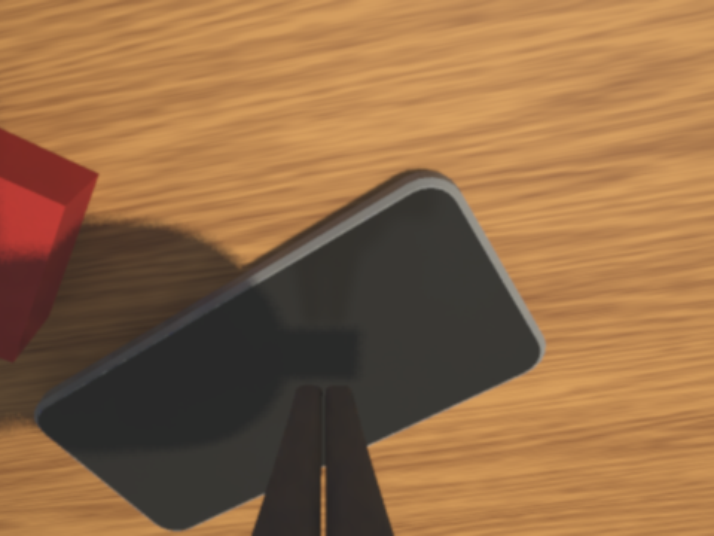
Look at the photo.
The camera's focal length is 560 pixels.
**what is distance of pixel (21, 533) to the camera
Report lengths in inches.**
8.1 inches

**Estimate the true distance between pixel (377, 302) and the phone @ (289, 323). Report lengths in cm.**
2.5 centimeters

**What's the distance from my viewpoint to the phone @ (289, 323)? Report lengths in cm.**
15.6 centimeters

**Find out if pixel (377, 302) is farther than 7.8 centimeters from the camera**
Yes

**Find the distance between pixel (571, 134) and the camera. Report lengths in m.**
0.143 meters

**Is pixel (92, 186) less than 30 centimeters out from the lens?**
Yes

